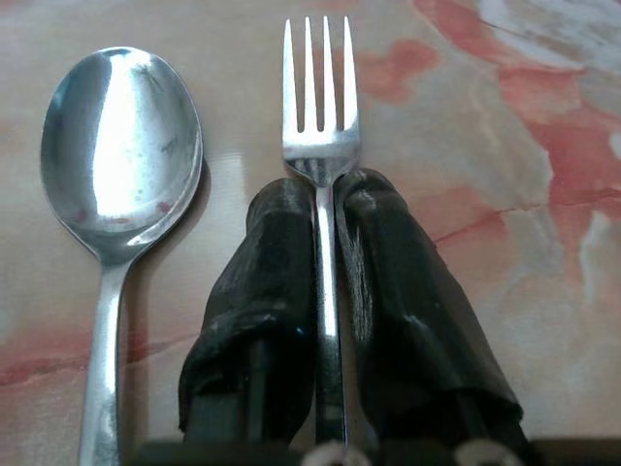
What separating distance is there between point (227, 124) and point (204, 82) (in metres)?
0.024

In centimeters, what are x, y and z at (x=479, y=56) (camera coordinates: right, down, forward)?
(6.7, -6.7, 15.0)

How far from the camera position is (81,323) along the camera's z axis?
0.300 ft

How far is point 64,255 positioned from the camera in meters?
0.100

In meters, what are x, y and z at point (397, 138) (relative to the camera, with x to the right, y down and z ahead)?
(0.029, -0.029, 0.123)

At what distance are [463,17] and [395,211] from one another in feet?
0.426

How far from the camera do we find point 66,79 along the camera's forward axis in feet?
0.385

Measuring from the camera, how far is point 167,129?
10.9 cm

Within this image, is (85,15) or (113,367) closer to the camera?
(113,367)

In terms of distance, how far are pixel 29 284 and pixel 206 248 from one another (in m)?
0.043

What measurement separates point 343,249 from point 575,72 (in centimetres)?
13.0

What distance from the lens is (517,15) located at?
0.534ft

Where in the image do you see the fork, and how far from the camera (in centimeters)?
(322, 150), 11.6 centimeters

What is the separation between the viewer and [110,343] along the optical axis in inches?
3.36

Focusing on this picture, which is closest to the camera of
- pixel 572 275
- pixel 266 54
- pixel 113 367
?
pixel 113 367

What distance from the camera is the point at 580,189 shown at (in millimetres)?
118

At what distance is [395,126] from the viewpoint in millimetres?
126

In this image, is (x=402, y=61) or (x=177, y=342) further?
(x=402, y=61)
